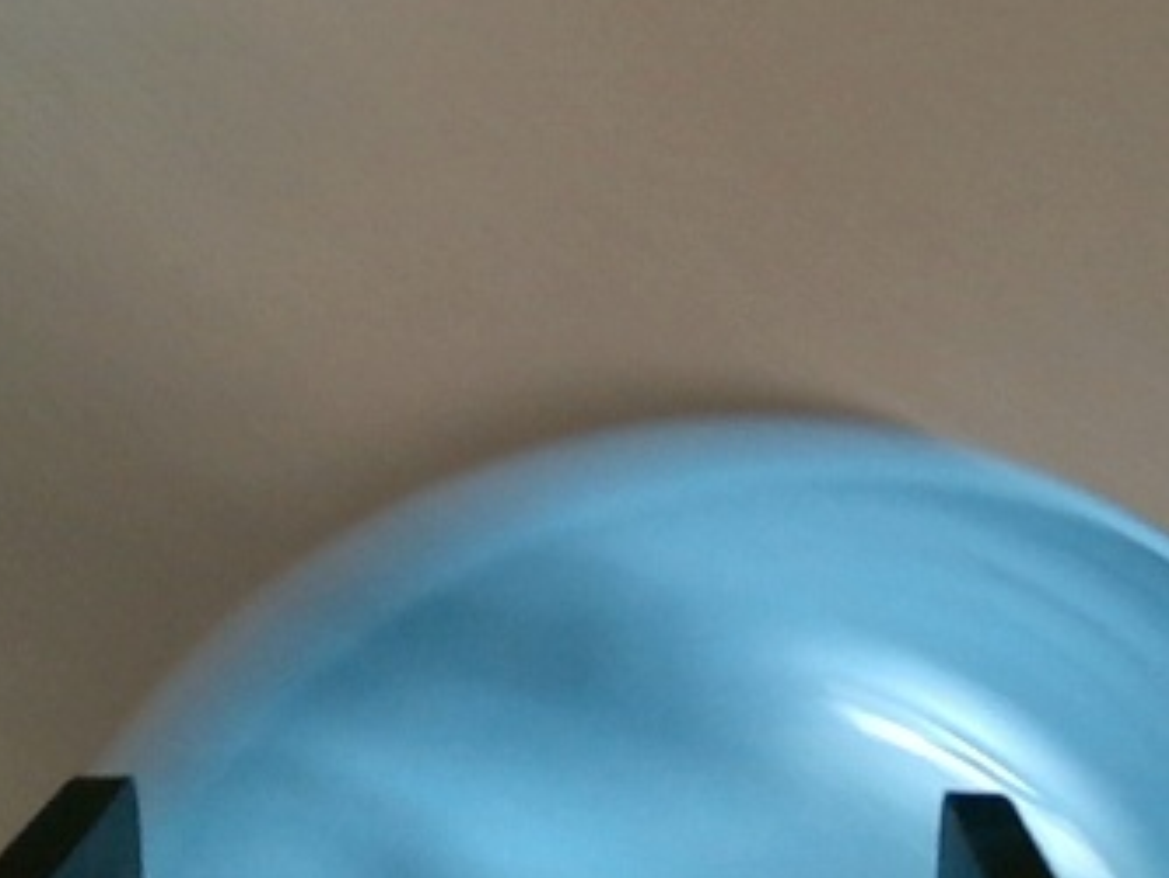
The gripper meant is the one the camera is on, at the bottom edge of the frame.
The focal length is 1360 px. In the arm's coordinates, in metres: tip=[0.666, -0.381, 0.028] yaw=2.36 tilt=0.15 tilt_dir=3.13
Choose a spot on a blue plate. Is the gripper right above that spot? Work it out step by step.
Blue plate: pixel (540, 799)
Going straight down, the gripper lands at: (534, 789)
Error right in the image ≈ 0.001 m
Error up in the image ≈ -0.001 m
Image right, in the arm's axes = (cos(yaw), sin(yaw)) = (cos(2.36), sin(2.36)) = (-0.710, 0.704)
Image up, in the arm's axes = (-sin(yaw), cos(yaw)) = (-0.704, -0.710)
Move = error right × image right + error up × image up = 0.001 × (-0.710, 0.704) + (-0.001) × (-0.704, -0.710) = (0.000, 0.001) m
Goal = tip + move = (0.666, -0.381) + (0.000, 0.001) = (0.666, -0.380) m
Length of the move = √(0.000² + 0.001²) = 0.001 m
Lined up (within 0.02 m)? 0.001 < 0.02, so yes
